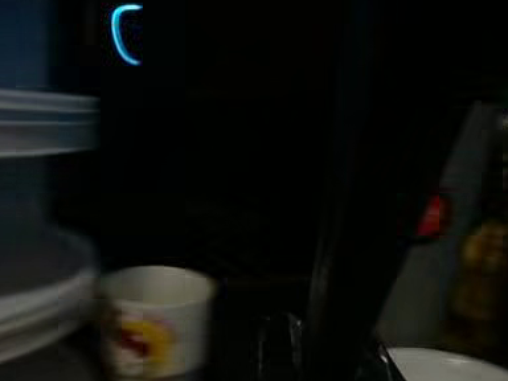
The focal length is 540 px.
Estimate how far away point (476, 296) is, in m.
0.553
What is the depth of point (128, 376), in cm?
40.6
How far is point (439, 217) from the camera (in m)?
0.416
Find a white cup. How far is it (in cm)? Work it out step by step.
Location: (156, 306)
Opposite edges: (102, 326), (207, 339)
Apparent size = √((207 - 102)² + (339 - 326)²) = 106 px
Physical size ≈ 8.0 cm
Distance = focal length · physical size / apparent size = 540 · 8.0 / 106 = 40.8 cm
